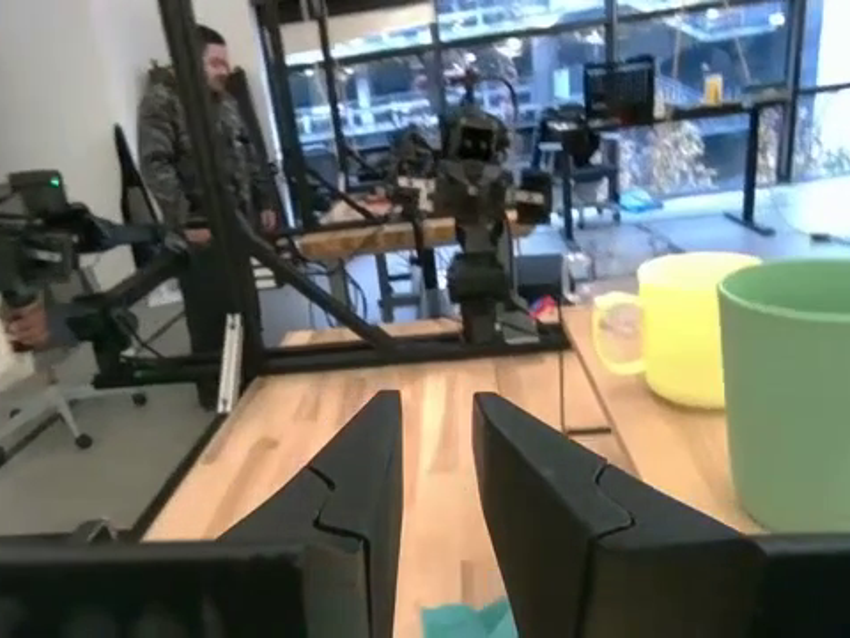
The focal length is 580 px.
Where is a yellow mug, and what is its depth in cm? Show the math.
Pixel: (679, 277)
Edge pixels: (651, 387), (683, 255)
Span in the image = √((683 − 651)² + (387 − 255)²) = 136 px
Physical span ≈ 10.0 cm
Depth = focal length × physical span ÷ span in the image = 580 × 10.0 ÷ 136 = 42.6 cm
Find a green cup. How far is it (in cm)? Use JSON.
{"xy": [833, 321], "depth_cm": 22.3}
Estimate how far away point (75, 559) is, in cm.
3.3
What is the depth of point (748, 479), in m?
0.288
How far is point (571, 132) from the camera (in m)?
4.115
